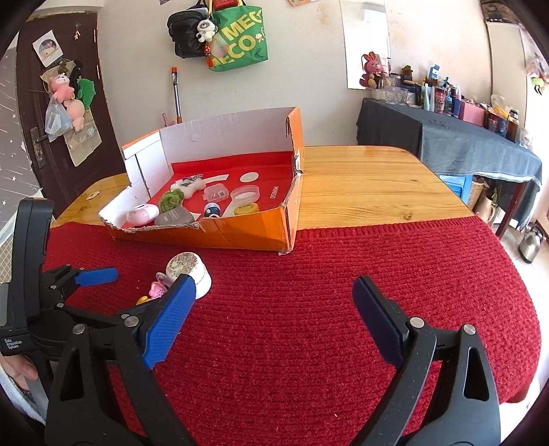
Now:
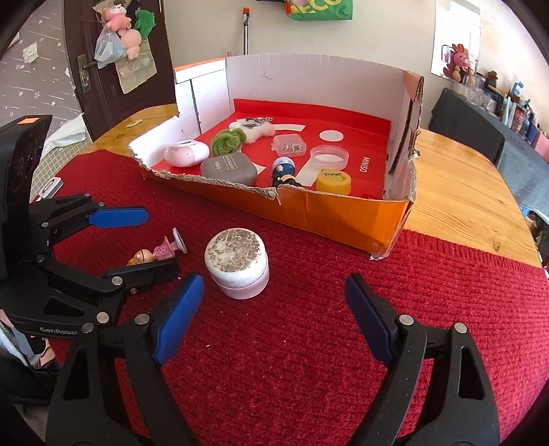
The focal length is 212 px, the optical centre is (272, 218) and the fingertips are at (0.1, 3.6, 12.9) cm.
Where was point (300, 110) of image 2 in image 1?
[223, 162]
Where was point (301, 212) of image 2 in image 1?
[219, 234]
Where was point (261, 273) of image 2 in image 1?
[202, 276]
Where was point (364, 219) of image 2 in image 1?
[257, 227]
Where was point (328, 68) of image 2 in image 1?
[237, 123]
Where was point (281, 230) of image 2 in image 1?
[215, 252]
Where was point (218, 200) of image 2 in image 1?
[169, 242]
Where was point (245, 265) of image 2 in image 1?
[189, 271]
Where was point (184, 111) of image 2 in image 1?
[134, 181]
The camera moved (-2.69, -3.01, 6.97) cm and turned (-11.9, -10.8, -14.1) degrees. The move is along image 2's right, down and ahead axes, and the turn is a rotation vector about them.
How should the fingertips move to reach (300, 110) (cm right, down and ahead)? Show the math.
Match in image 1: (223, 162)
Lens distortion: too large to triangulate
Depth by eye ≈ 28.3 cm
Right of the camera ≈ 4.1 cm
Down from the camera ≈ -16.1 cm
Offset = (right, down, depth) − fingertips = (4.1, -16.1, 28.3) − (0.1, 3.6, 12.9) = (4.0, -19.7, 15.4) cm
Between the fingers? no
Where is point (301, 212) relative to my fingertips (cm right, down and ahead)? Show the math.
Match in image 1: (219, 234)
Lens distortion: small
Corrected for the turn = (219, 234) rotated by (11.9, 10.8, 14.1) degrees = (263, 182)
Disparity in x = 263 − 301 = -38 px
Pixels from centre = 263 − 272 = -9 px
Depth = (focal length × move right − pixels from centre × move ahead) / disparity = (212 × (-2.69) − (-9) × 6.97) / (-38) = (-570.28 − (-62.73)) / (-38) = -507.55 / (-38) = 13.4 cm
Right of the camera = (x − centre x) × depth / focal length = (301 − 272) × 13.4 / 212 = 1.8 cm
Down from the camera = (y − centre y) × depth / focal length = (212 − 218) × 13.4 / 212 = -0.4 cm
Offset = (right, down, depth) − fingertips = (1.8, -0.4, 13.4) − (0.1, 3.6, 12.9) = (1.7, -4.0, 0.5) cm
Between the fingers? no
